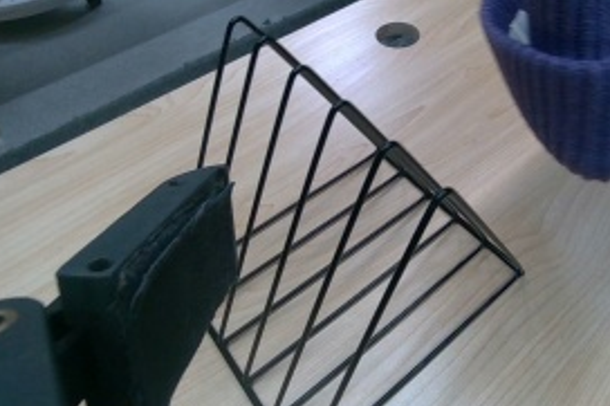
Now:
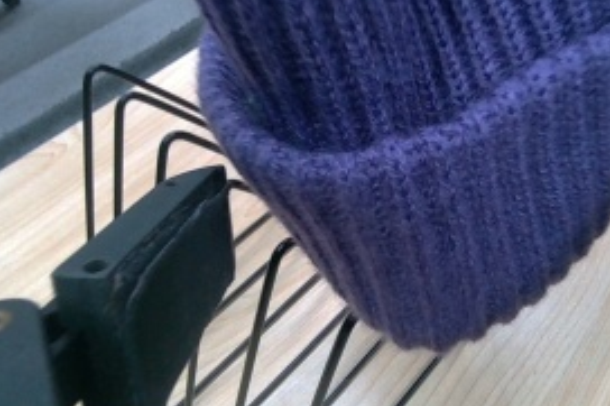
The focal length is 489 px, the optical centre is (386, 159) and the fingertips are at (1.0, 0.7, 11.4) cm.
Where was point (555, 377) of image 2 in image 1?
[580, 344]
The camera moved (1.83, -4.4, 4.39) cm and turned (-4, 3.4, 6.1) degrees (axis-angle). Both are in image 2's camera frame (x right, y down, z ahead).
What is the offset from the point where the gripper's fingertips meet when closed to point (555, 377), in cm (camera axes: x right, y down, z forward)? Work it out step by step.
Same point in image 1: (580, 344)
Lens distortion: small
Corrected for the turn = (580, 344) rotated by (4, -3.4, -6.1) degrees = (559, 283)
Disparity in y = 283 - 377 = -94 px
Pixels from centre = 283 - 159 = 124 px
Depth = (focal length * move down - pixels from centre * move ahead) / disparity = (489 * (-4.4) - 124 * 4.39) / (-94) = (-2151.6 - 544.36) / (-94) = -2695.96 / (-94) = 28.7 cm
Right of the camera ~ 10.0 cm
Down from the camera ~ 12.9 cm
Offset = (right, down, depth) - fingertips = (10.0, 12.9, 28.7) - (1.0, 0.7, 11.4) = (9.0, 12.2, 17.3) cm
Between the fingers? no
